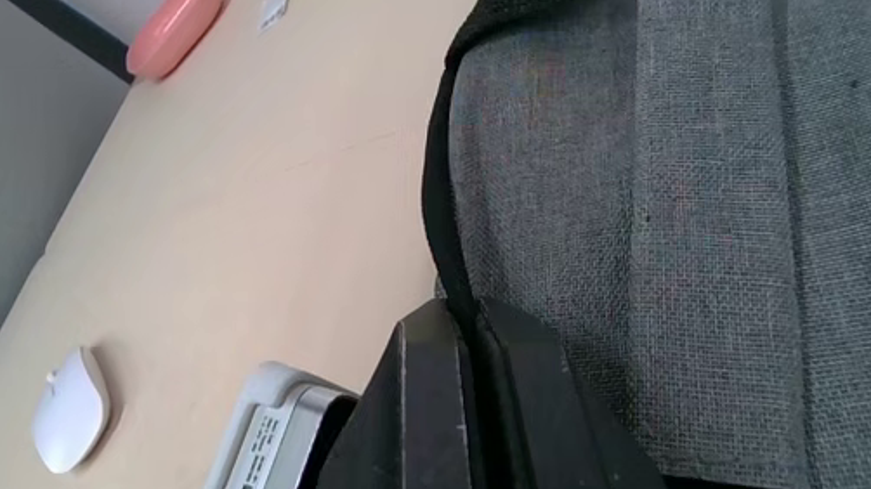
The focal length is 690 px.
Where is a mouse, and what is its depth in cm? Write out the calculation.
Pixel: (73, 411)
Edges: (52, 470), (93, 357)
Size in the image = √((93 - 52)² + (470 - 357)²) = 120 px
Real size ≈ 7.7 cm
Distance = focal length · real size / size in the image = 690 · 7.7 / 120 = 44.3 cm
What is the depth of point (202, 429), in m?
0.336
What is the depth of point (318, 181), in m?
0.383
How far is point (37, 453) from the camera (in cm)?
45.9
